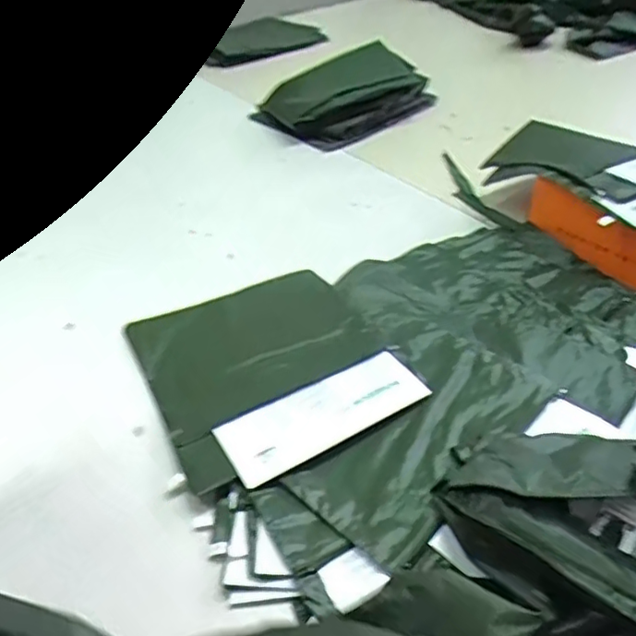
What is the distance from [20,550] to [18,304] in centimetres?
39.8

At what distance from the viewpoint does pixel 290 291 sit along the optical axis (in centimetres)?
81.3

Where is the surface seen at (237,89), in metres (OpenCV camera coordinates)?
(-0.209, -0.597, 1.555)

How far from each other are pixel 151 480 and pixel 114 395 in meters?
0.134

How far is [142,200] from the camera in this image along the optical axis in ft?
3.451

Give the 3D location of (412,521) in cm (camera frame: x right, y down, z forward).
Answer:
(8.2, 17.8, 52.3)

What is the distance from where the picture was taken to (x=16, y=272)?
35.01 inches

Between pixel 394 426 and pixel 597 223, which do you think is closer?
pixel 394 426

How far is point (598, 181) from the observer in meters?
0.742

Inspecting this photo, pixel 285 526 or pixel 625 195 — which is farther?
pixel 625 195

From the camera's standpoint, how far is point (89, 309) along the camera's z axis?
81.6 centimetres

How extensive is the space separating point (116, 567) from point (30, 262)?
0.554 m

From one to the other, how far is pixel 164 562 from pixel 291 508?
0.122 m

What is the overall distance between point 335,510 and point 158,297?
0.414m

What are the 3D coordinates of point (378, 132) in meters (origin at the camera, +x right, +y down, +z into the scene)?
(0.124, -0.378, 1.216)

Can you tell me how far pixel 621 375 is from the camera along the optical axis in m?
0.645

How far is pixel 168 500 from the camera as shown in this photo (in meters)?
0.577

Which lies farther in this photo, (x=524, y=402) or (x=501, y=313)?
(x=501, y=313)

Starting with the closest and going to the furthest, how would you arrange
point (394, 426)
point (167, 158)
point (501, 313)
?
point (394, 426) < point (501, 313) < point (167, 158)

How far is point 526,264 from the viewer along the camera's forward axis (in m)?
0.822

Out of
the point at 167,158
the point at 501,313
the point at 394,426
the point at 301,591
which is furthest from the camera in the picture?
the point at 167,158

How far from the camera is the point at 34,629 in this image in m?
0.463

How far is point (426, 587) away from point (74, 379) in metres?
0.486
